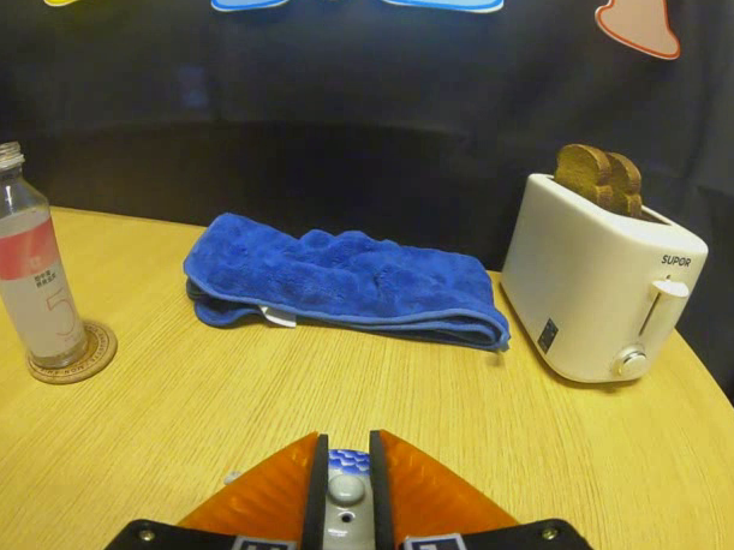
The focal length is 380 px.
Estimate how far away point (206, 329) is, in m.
0.337
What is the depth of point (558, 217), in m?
0.319
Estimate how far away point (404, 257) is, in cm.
43.8
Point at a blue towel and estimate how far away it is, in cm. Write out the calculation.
Location: (344, 286)
Edge pixels: (183, 267), (491, 294)
Size in the image = sqrt((491 - 183)**2 + (294 - 267)**2) = 309 px
Actual size ~ 32.4 cm
Depth = focal length * actual size / size in the image = 380 * 32.4 / 309 = 39.8 cm
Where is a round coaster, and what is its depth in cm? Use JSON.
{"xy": [97, 350], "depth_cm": 28.2}
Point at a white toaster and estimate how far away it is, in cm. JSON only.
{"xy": [598, 294], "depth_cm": 25.4}
